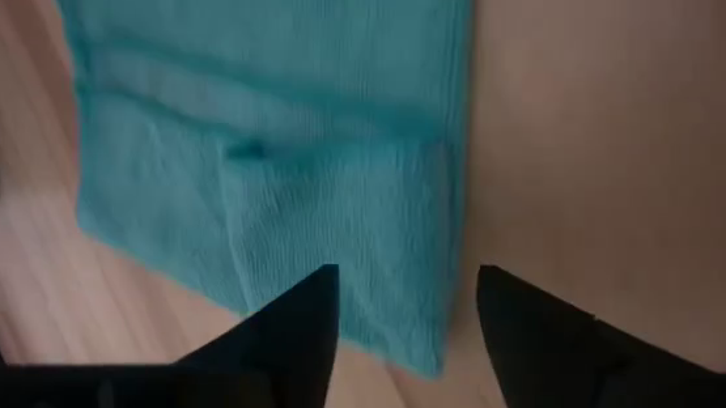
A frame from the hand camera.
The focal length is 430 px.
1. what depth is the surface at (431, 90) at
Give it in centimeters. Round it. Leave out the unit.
13
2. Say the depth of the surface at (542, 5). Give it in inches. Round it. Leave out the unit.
4
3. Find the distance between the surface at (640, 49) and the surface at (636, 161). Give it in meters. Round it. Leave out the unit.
0.03
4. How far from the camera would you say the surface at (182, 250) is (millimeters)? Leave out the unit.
197
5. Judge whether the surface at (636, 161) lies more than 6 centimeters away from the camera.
yes
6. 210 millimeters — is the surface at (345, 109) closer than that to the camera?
yes
